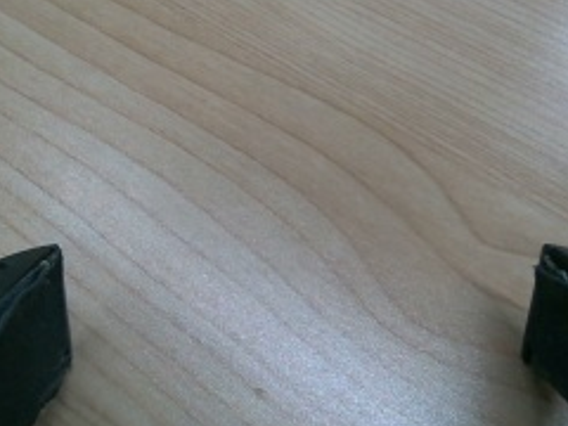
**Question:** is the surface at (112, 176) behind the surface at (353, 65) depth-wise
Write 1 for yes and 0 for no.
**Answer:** 0

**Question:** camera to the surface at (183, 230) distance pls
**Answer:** 11.2cm

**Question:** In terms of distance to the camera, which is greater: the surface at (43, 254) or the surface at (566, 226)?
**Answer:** The surface at (566, 226)

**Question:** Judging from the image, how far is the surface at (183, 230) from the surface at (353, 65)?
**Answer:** 6.4cm

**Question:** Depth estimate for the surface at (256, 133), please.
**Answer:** 12.6cm

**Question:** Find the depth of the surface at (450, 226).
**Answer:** 11.5cm

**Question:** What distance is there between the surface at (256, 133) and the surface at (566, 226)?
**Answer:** 7.3cm

